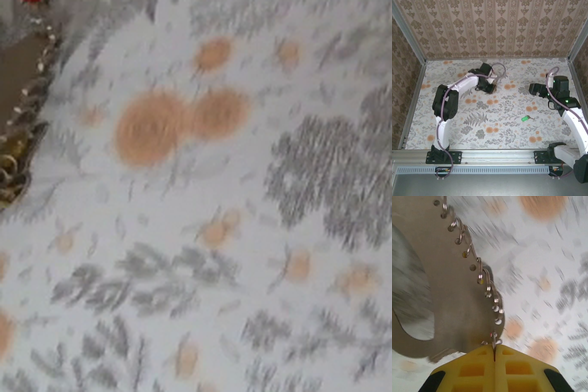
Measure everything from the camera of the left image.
If I'm looking through this camera, how far away is the spot at pixel (42, 42)?
=> I'd say 16.9 inches.
Distance to the spot at pixel (61, 49) exceeds distance to the spot at pixel (258, 64) by how much?
=> by 2.7 inches
How far is the spot at pixel (42, 42) away from the spot at pixel (19, 109)?
=> My estimate is 2.0 inches.
Is the spot at pixel (160, 264) less than 30 inches out from the lens? Answer yes or no.
=> yes
Let me know the depth of the spot at pixel (57, 66).
=> Roughly 16.9 inches from the viewpoint.
does the camera sit more than 30 inches from the spot at pixel (19, 109)
Answer yes or no.
=> no
What's the z-distance of the spot at pixel (134, 42) from the camera?
=> That's 16.1 inches.
